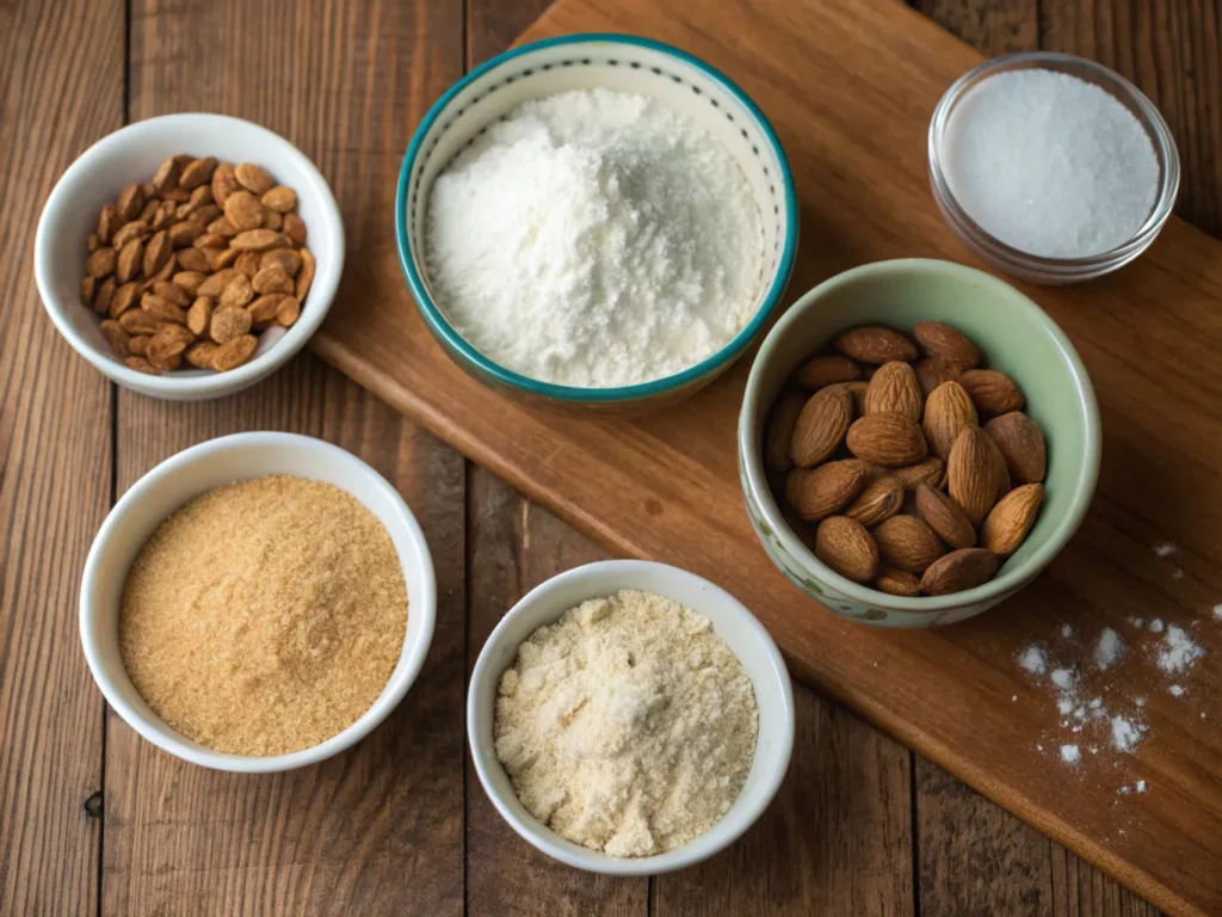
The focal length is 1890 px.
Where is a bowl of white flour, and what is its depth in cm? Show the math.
Pixel: (597, 221)
Edges: (395, 214), (795, 233)
Apparent size = sqrt((795 - 395)^2 + (233 - 214)^2) = 400 px
Actual size ≈ 12.4 cm
Depth = focal length * actual size / apparent size = 1890 * 12.4 / 400 = 58.6 cm
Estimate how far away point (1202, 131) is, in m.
0.652
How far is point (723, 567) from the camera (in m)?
0.598
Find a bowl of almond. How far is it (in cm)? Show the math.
Pixel: (918, 443)
Edges: (841, 615), (987, 274)
Apparent size = sqrt((987 - 841)^2 + (615 - 274)^2) = 371 px
Actual size ≈ 11.1 cm
Depth = focal length * actual size / apparent size = 1890 * 11.1 / 371 = 56.5 cm
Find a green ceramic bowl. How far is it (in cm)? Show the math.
Pixel: (1003, 348)
Edges: (822, 601), (1010, 289)
Apparent size = sqrt((1010 - 822)^2 + (601 - 289)^2) = 364 px
Actual size ≈ 10.9 cm
Depth = focal length * actual size / apparent size = 1890 * 10.9 / 364 = 56.6 cm
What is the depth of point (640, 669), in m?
0.569
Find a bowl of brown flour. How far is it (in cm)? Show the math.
Pixel: (257, 602)
Edges: (86, 656), (427, 551)
Apparent size = sqrt((427 - 86)^2 + (656 - 551)^2) = 357 px
Actual size ≈ 11.1 cm
Depth = focal length * actual size / apparent size = 1890 * 11.1 / 357 = 58.8 cm
